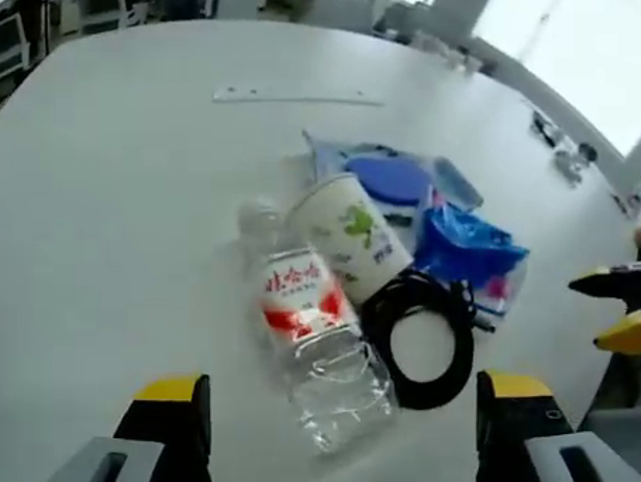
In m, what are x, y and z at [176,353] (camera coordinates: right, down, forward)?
(-0.096, 0.073, 0.173)

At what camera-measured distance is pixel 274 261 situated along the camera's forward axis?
0.572 ft

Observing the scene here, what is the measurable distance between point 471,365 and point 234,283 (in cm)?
20.3

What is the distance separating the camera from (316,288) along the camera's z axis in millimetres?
168

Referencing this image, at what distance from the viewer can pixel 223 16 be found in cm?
214.1

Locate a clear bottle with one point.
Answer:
(307,333)

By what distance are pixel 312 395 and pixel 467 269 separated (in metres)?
0.188

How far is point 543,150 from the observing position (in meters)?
0.718

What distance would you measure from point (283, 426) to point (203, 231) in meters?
0.163

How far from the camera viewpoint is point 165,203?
0.801 ft

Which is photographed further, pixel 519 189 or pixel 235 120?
pixel 519 189

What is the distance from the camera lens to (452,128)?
20.61 inches

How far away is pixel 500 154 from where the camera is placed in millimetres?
533

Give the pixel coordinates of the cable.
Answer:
[420, 333]

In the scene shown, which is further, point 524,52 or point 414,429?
point 524,52

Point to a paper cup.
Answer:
(347,234)

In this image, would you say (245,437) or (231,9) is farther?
(231,9)

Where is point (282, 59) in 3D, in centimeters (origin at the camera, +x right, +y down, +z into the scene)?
(-8.1, -36.8, 52.6)

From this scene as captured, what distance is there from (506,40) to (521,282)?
8.780 ft

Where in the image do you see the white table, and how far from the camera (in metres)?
(93, 185), 0.234 metres

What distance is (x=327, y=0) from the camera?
4.949ft

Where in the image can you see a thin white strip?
(297, 95)
